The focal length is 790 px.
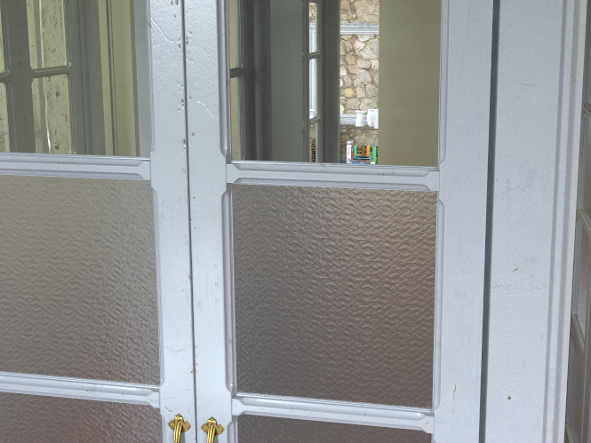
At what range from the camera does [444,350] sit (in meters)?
1.35

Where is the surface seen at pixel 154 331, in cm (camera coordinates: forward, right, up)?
(149, -26, -20)

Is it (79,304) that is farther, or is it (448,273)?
(79,304)

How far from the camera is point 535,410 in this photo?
1327mm

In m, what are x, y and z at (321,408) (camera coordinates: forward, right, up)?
(1.44, 0.05, -0.33)

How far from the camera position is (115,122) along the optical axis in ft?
4.60

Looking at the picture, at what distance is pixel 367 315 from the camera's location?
4.53 ft

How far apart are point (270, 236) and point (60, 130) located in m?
0.42

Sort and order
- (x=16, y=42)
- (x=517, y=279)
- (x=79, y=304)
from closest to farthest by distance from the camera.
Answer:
(x=517, y=279) < (x=16, y=42) < (x=79, y=304)

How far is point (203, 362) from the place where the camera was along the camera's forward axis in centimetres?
146

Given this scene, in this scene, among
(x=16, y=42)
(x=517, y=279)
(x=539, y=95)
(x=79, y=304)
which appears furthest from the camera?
(x=79, y=304)

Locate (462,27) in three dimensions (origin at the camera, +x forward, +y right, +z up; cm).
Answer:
(121, 26, 30)

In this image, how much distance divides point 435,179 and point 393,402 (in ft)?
1.35

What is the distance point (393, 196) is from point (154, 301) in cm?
48

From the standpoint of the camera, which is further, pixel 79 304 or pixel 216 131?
pixel 79 304

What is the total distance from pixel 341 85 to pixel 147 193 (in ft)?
1.32

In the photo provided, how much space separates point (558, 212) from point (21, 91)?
0.96m

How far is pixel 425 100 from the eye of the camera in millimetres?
1265

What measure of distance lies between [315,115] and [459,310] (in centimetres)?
41

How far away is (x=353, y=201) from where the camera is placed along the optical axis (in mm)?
1337

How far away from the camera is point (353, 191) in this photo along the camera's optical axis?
4.37ft

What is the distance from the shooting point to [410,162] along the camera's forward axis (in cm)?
130

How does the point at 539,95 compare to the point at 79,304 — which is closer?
the point at 539,95
